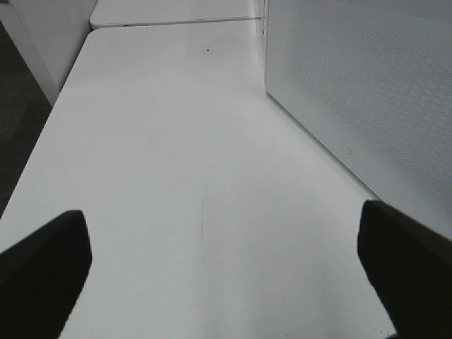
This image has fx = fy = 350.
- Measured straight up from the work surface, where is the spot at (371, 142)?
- 7.0 centimeters
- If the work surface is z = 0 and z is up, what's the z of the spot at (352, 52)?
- 15.4 centimeters
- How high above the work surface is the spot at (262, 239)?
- 0.0 centimeters
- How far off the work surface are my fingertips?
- 25.0 centimeters
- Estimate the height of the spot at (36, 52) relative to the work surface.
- 7.2 centimeters
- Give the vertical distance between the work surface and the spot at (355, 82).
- 12.6 centimeters
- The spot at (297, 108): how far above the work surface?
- 2.6 centimeters
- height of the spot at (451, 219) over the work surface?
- 5.9 centimeters
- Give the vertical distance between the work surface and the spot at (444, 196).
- 7.7 centimeters
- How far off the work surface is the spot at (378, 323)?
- 0.0 centimeters
